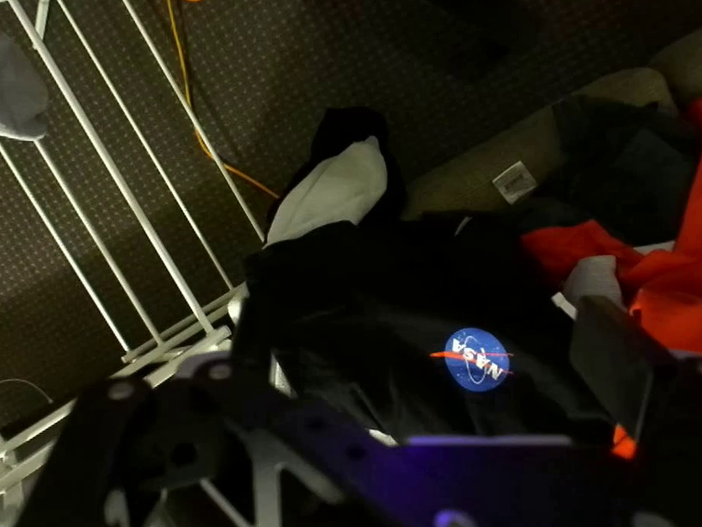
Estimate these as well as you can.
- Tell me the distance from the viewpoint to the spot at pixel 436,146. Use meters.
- 1.22 m.
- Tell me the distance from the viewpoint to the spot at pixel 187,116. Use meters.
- 1.26 m.
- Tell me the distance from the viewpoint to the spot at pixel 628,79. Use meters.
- 0.78 m.
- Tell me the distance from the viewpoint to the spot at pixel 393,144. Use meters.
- 1.23 m.
